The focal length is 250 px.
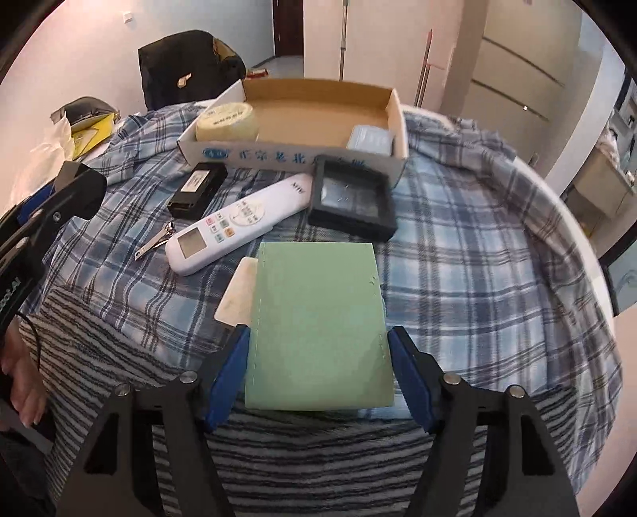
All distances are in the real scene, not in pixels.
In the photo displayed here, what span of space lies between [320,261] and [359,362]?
0.196ft

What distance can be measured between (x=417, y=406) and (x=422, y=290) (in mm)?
116

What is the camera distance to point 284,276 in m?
0.130

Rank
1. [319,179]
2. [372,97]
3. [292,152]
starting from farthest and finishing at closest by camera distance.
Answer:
1. [372,97]
2. [292,152]
3. [319,179]

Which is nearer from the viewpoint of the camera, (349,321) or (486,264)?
(349,321)

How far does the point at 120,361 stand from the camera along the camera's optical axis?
12.5cm

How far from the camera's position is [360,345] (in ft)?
0.359

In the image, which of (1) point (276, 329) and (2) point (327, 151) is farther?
(2) point (327, 151)

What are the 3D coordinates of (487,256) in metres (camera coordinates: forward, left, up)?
(0.191, -0.160, 0.009)

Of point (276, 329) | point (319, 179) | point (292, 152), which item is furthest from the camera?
point (292, 152)

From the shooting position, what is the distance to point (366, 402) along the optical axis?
9.4 cm

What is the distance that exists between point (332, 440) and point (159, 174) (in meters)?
0.315

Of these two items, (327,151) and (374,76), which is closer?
(327,151)

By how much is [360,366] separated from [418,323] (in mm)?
77

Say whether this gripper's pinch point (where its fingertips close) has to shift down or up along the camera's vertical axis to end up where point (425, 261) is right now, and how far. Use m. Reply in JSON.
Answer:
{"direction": "up", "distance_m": 0.040}

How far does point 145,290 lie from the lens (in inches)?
6.48

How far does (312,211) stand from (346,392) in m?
0.121

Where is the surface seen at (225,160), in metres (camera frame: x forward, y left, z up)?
(0.229, 0.097, 0.111)

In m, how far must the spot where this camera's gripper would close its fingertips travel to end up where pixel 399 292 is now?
0.076

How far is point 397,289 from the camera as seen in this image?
0.572ft

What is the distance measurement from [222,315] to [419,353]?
0.368 ft

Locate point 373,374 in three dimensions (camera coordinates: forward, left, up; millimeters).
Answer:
(101, -25, -49)

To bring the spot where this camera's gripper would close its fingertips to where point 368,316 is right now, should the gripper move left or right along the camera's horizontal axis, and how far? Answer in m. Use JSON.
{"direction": "right", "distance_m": 0.024}

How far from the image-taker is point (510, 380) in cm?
13.2

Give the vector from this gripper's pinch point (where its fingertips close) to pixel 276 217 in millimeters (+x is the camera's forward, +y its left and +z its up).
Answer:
(59, 34, 74)

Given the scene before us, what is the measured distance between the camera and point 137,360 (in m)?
0.127

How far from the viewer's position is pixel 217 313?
0.142m
